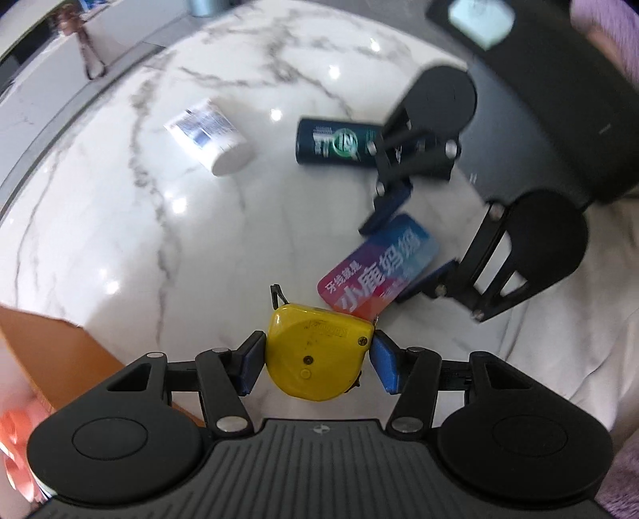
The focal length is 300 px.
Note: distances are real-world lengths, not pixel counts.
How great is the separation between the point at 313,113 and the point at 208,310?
0.21m

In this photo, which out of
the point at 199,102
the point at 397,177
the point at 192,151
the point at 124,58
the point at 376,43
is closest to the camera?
the point at 397,177

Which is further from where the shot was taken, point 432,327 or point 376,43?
point 376,43

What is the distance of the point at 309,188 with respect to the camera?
24.4 cm

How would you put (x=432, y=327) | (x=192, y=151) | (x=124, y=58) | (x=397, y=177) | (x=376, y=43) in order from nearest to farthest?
(x=397, y=177) < (x=432, y=327) < (x=192, y=151) < (x=376, y=43) < (x=124, y=58)

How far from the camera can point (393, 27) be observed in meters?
0.35

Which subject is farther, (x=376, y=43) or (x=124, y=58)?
(x=124, y=58)

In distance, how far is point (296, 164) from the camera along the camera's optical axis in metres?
0.25

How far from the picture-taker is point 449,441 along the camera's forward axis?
51mm

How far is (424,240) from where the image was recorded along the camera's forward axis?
0.21m

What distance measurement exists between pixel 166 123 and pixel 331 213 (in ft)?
0.71

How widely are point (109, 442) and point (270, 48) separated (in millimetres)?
423

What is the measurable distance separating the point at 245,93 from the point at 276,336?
28.1cm

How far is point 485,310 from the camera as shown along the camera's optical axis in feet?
0.48

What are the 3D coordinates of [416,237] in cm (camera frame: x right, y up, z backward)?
(6.7, 1.8, -20.6)

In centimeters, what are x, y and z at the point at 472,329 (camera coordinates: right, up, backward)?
(11.7, -5.2, -20.8)

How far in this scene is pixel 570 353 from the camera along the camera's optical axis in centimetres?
19.7

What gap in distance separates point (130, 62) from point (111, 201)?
139.1 cm

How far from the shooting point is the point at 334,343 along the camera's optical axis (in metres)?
0.12

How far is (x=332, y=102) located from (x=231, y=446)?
0.31 m

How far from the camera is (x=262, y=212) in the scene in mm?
236

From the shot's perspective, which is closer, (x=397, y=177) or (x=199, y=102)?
(x=397, y=177)

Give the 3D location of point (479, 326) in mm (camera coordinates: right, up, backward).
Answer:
(123, -50, -208)
